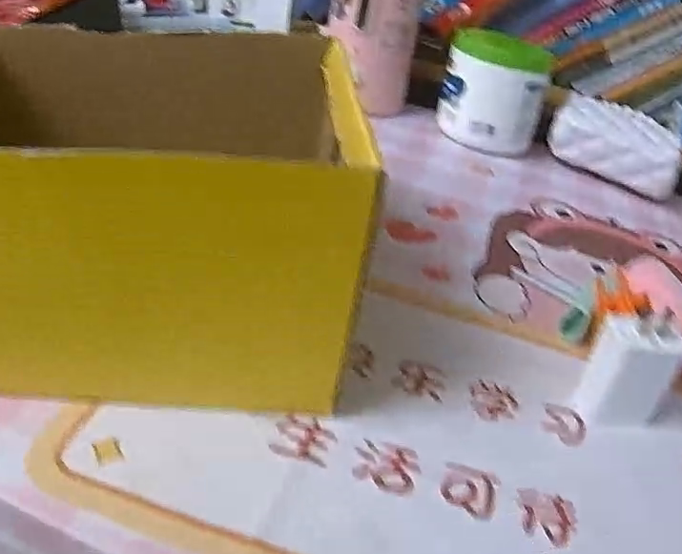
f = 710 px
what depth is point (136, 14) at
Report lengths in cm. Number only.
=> 88.0
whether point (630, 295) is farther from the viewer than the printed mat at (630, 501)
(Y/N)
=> Y
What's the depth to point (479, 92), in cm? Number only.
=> 62.0
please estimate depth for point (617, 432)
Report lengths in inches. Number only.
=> 13.4
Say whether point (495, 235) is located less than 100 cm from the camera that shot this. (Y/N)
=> Y
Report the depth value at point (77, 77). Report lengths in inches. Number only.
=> 16.8
